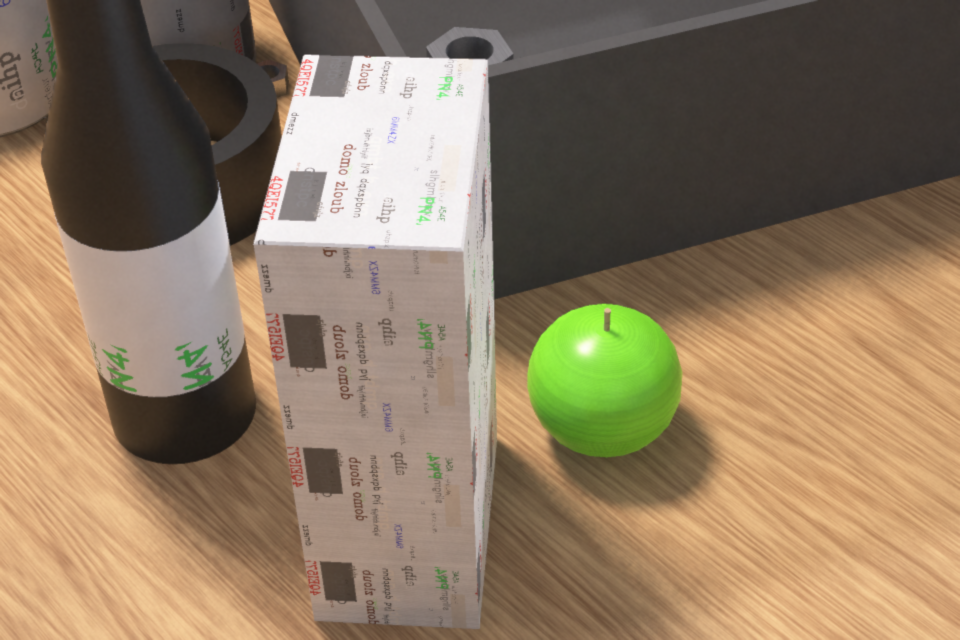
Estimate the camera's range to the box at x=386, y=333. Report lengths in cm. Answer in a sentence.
The distance from the camera to the box at x=386, y=333 comes out to 49.4 centimetres.
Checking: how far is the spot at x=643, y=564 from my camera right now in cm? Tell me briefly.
The spot at x=643, y=564 is at a depth of 61.7 centimetres.
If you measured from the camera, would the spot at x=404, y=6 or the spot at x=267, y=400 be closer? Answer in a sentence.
Comparing the spot at x=404, y=6 with the spot at x=267, y=400, the nearer to the camera is the spot at x=267, y=400.
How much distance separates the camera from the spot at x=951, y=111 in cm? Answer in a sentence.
As far as I can tell, the spot at x=951, y=111 is 74.5 centimetres from the camera.
